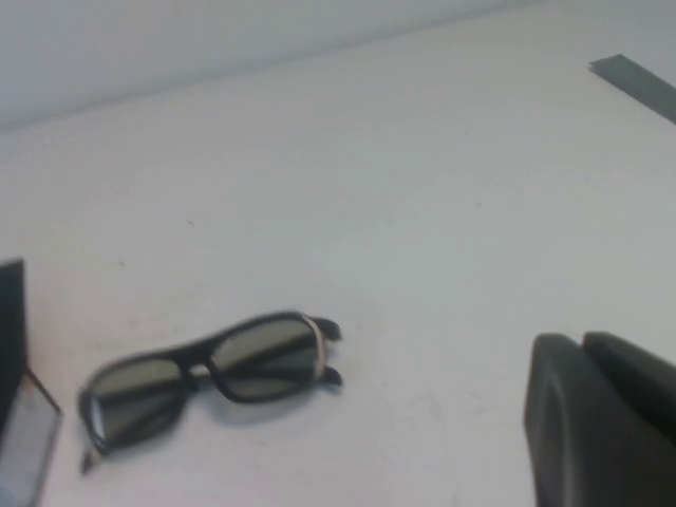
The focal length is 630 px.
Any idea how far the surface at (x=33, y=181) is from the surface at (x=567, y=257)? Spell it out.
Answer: Nineteen inches.
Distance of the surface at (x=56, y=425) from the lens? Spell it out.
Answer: Fifteen inches.
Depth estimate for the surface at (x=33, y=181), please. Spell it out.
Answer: Twenty-four inches.
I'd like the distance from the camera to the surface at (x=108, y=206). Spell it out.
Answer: Twenty-one inches.
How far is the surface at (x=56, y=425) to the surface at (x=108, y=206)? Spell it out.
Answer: Nine inches.
